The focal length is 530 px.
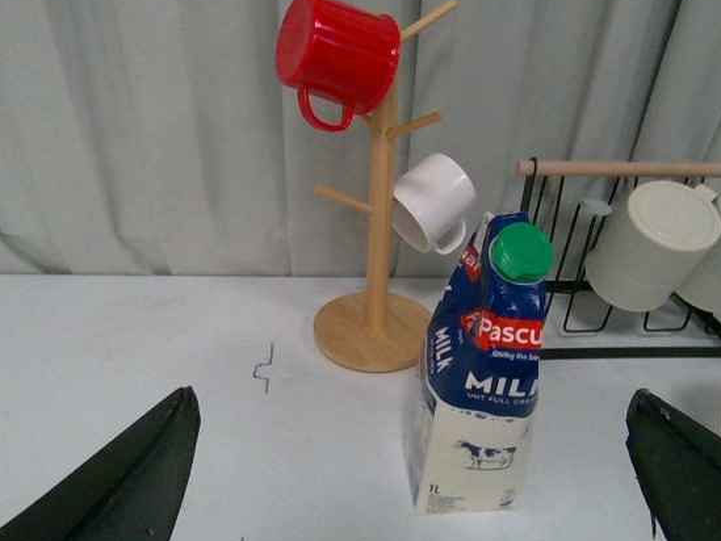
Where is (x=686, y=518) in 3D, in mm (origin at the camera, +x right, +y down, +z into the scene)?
(53, 40, 84)

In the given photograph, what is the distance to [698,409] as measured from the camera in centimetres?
45.8

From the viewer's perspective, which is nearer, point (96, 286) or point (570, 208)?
point (570, 208)

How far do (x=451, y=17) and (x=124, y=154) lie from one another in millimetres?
340

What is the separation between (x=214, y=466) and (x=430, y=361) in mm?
189

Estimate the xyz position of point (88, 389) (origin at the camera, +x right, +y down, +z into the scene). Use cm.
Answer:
(-24.3, 10.6, 46.2)

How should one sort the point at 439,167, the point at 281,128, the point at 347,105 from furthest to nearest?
1. the point at 281,128
2. the point at 439,167
3. the point at 347,105

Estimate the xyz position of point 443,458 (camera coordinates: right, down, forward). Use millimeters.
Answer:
(51, 117, 322)

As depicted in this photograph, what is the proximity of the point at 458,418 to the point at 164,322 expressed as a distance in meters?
0.362

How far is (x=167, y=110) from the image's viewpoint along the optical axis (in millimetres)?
494

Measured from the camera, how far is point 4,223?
57.5cm

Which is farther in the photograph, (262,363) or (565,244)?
(565,244)

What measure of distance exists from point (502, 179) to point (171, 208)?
0.352 meters

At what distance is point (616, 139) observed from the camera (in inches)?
21.37

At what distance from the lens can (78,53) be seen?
1.534 ft

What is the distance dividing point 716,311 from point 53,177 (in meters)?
0.664

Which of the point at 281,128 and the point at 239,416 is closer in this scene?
the point at 239,416

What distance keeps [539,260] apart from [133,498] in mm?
231

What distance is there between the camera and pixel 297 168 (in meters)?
0.530

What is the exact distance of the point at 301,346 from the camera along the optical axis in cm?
52.1

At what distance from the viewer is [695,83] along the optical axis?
19.84 inches

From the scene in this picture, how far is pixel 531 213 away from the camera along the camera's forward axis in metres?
0.555

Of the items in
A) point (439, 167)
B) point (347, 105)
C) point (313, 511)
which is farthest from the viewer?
point (439, 167)
